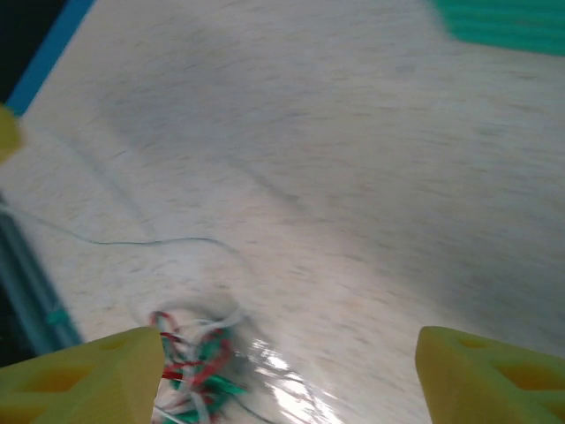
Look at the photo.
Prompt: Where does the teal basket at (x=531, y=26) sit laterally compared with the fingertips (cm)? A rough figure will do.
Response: right by 11

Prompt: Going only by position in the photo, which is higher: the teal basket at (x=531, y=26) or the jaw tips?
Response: the teal basket at (x=531, y=26)

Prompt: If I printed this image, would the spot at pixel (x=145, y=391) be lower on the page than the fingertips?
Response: yes

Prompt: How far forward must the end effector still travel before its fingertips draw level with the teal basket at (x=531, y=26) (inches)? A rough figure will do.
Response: 4

